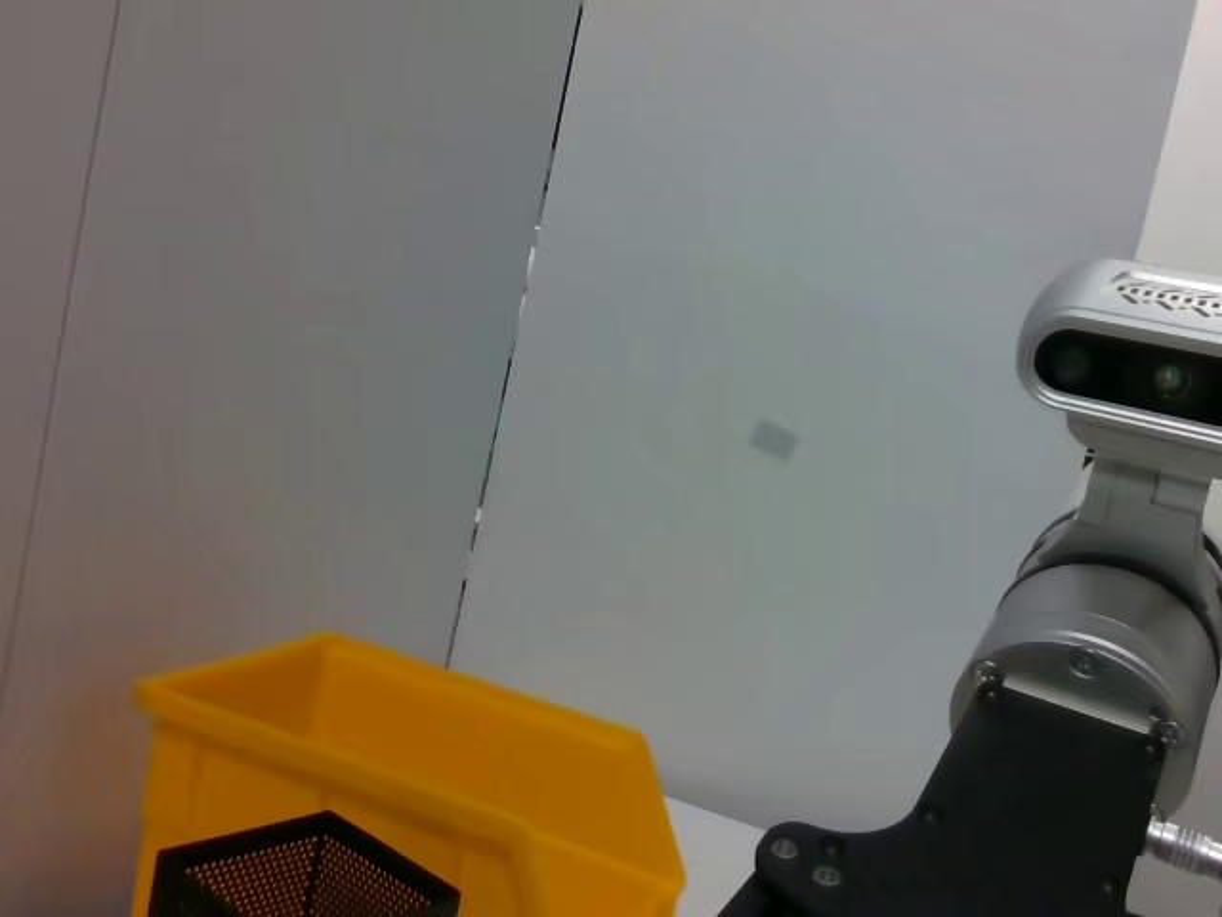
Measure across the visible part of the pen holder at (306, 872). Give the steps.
Physical span ≈ 8.5 cm
Edge pixels: (155, 864), (417, 864)
Span in pixels = 417 - 155 = 262 px
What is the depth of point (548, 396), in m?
0.827
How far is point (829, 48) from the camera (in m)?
0.779
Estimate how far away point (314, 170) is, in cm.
57.7
